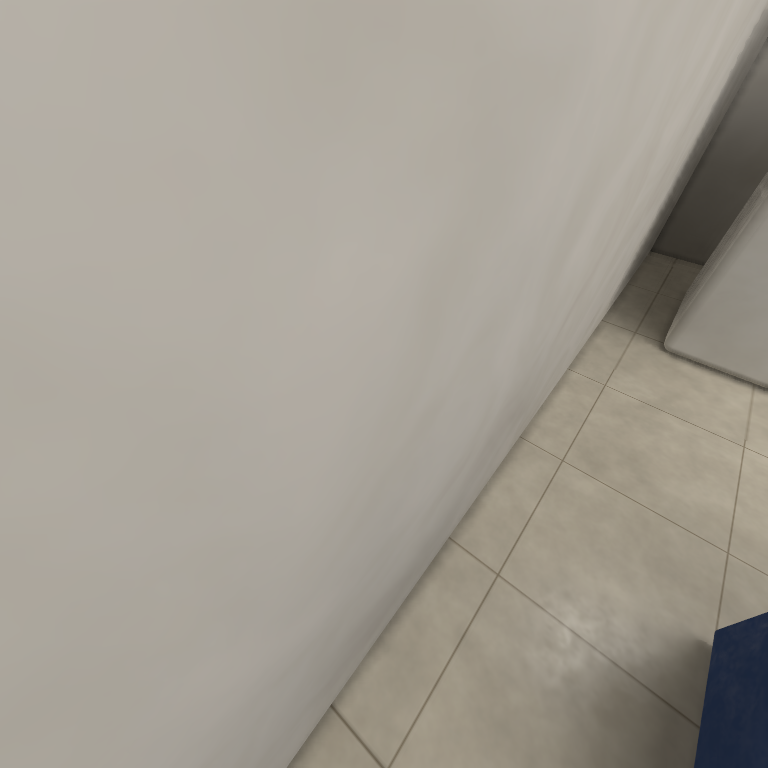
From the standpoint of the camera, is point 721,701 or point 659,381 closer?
point 721,701

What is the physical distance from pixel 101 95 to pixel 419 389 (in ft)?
1.16

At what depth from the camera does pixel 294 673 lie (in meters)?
0.57

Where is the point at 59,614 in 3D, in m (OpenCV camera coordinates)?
(-0.164, 0.116, 0.185)

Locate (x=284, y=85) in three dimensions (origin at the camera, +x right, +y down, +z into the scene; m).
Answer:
(-0.041, -0.123, 0.150)

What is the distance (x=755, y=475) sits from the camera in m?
1.54

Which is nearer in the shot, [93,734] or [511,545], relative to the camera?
[93,734]

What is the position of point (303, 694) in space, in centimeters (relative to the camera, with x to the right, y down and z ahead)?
(-15.2, 58.6, 69.2)

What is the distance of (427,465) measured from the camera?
619 mm

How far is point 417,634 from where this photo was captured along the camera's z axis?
112.8 cm

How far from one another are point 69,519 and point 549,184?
1.768 feet

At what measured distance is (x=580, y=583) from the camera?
123.7 cm

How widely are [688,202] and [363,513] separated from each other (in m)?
3.56

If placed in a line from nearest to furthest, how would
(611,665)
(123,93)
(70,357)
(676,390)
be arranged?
(123,93) < (70,357) < (611,665) < (676,390)

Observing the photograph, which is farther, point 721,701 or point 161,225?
point 721,701

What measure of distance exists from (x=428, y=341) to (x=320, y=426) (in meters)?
0.15

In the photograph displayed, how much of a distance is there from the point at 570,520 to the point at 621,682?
1.577ft

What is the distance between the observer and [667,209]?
7.654 feet

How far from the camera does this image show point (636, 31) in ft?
1.43

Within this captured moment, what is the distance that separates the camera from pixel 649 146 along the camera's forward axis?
84.4 centimetres

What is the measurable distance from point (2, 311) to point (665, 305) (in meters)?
3.14

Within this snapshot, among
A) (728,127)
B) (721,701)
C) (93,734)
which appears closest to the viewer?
(93,734)

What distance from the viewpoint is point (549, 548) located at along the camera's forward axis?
131.8 cm
